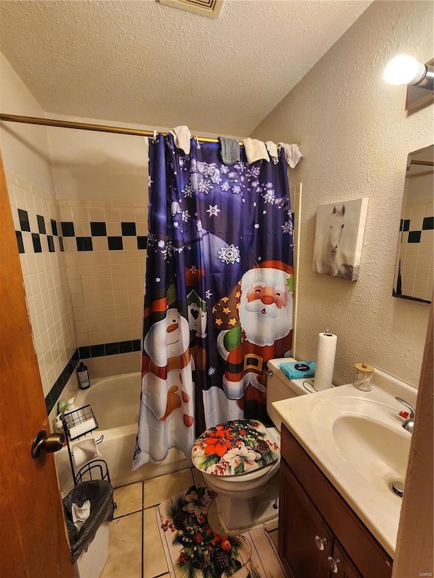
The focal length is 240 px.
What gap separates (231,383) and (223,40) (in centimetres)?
179

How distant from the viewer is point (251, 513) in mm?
1312

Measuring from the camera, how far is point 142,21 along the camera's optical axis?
1.01m

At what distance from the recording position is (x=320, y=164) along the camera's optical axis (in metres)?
1.29

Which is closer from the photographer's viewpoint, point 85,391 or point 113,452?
point 113,452

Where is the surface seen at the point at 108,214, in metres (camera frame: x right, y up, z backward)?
(-0.87, 0.60, -1.94)

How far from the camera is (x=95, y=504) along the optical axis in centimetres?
113

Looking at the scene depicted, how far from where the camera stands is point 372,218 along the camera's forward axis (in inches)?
40.6

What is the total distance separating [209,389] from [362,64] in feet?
5.84

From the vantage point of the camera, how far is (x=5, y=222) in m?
0.58

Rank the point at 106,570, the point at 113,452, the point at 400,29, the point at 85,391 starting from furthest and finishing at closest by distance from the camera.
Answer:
1. the point at 85,391
2. the point at 113,452
3. the point at 106,570
4. the point at 400,29

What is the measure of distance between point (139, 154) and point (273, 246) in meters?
1.35

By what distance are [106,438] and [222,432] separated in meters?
0.72

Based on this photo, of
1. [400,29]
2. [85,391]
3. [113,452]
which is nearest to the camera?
[400,29]

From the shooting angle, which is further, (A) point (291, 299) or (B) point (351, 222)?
(A) point (291, 299)

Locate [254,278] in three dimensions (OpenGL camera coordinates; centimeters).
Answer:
(23, 6, -150)

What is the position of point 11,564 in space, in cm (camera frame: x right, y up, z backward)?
(-44, -59, -52)

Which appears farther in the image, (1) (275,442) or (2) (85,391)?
(2) (85,391)

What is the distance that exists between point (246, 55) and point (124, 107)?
0.87m

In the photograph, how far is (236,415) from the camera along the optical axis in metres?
1.57

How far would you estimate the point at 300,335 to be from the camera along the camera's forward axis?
61.2 inches

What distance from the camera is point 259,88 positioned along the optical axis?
1437mm

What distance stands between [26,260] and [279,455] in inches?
63.9
